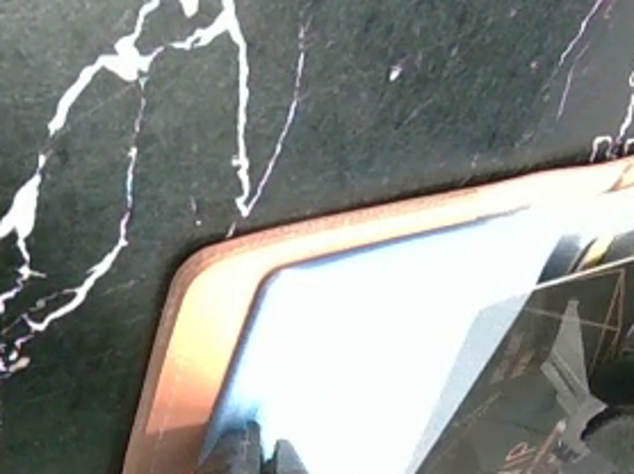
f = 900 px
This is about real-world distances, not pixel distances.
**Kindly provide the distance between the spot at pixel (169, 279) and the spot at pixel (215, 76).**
2.9 centimetres.

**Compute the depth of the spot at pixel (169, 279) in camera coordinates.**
11.6 centimetres.

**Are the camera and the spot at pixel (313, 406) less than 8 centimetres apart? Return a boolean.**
False

